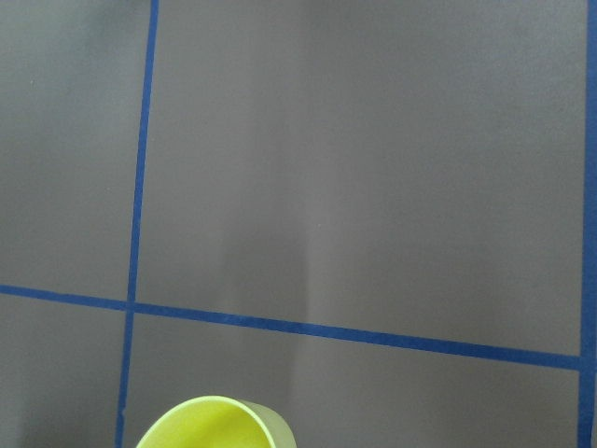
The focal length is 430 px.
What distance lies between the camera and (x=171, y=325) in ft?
1.35

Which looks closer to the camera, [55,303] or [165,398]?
[165,398]

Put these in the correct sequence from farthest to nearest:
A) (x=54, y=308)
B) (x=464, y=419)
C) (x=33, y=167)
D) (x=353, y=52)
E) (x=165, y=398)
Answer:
(x=33, y=167)
(x=54, y=308)
(x=165, y=398)
(x=353, y=52)
(x=464, y=419)

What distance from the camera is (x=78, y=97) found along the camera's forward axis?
47.8 cm

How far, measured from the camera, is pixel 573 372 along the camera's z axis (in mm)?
303

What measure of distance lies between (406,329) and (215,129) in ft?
0.83

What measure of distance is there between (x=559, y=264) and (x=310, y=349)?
20.3 cm

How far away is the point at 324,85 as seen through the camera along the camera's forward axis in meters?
0.38

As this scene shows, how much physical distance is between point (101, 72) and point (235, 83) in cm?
16.9

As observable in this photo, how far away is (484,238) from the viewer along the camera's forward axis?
1.081ft

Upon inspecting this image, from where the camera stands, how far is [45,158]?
486mm

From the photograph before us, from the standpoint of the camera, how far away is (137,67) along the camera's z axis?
0.46 m

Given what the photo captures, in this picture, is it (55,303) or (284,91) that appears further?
(55,303)

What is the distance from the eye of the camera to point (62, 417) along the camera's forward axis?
0.45 m

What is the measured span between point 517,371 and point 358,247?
148 mm

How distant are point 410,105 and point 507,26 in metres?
0.09

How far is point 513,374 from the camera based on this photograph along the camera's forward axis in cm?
31.5

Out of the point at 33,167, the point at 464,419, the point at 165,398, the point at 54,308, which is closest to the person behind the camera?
the point at 464,419

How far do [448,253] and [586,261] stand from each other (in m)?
0.09

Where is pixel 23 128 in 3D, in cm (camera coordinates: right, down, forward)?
(-32.2, -11.0, 50.2)

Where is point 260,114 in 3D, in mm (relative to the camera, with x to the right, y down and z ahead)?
(-35, -101, 402)

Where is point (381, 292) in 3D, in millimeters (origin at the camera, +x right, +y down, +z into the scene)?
(68, 57, 351)
